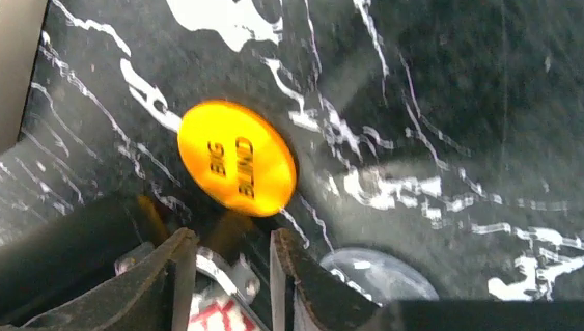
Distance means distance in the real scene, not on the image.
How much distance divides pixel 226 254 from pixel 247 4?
8.4cm

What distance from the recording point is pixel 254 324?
169 mm

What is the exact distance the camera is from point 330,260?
177mm

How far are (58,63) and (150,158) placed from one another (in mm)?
54

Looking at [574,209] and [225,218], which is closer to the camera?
[574,209]

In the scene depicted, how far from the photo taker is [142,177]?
20.6 cm

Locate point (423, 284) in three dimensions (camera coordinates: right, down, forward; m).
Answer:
(0.046, 0.042, 0.162)

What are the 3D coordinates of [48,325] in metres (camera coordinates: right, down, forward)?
(-0.037, 0.024, 0.064)

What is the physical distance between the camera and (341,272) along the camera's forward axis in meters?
0.177

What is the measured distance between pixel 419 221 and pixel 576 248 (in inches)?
1.64

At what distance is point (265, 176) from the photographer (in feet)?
0.528

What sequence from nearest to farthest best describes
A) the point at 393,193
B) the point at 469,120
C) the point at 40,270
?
the point at 469,120 → the point at 393,193 → the point at 40,270

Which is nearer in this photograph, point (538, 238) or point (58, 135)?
point (538, 238)

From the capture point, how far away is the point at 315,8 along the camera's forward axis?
0.390 ft

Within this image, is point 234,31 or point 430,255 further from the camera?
point 430,255

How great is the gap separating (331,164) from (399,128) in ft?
0.091

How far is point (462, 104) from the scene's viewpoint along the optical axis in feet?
0.386

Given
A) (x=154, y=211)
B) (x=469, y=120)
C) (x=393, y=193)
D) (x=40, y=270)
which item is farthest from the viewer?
(x=154, y=211)

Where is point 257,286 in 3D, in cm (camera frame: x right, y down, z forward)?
(-1.3, 4.5, 16.4)

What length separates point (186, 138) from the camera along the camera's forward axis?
0.550 feet

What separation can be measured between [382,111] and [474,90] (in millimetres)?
24

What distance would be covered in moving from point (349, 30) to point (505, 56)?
0.122ft

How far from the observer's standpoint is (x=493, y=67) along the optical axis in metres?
0.109
